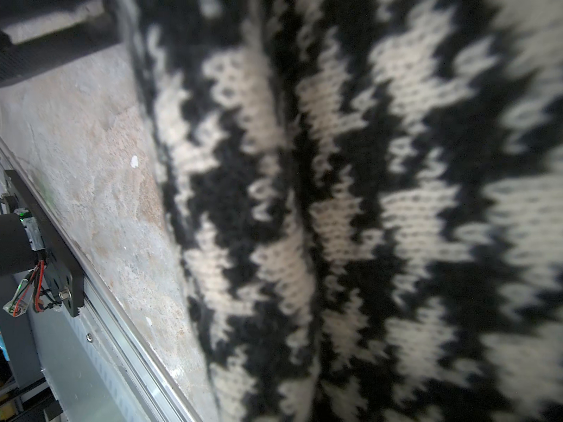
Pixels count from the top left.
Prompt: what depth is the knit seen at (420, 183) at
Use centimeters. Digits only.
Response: 6.1

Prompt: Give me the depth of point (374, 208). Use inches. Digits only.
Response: 2.7

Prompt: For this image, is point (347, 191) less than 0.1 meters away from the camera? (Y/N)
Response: Y.

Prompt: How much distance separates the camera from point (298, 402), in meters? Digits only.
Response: 0.059

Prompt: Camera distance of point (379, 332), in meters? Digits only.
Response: 0.077

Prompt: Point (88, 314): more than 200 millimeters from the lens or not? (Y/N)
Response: Y.

